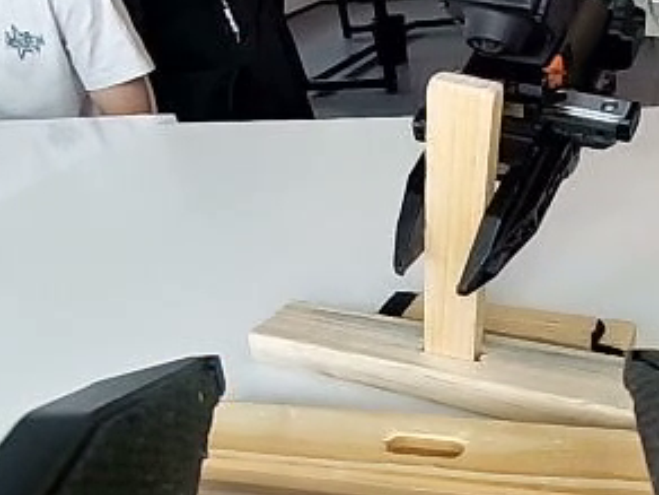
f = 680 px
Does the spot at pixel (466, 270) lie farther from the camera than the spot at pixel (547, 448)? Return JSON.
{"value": true}
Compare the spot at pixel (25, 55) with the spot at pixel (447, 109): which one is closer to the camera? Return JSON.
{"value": "spot at pixel (447, 109)"}
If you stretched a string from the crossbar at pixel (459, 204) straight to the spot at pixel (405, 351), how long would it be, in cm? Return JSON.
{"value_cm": 7.7}
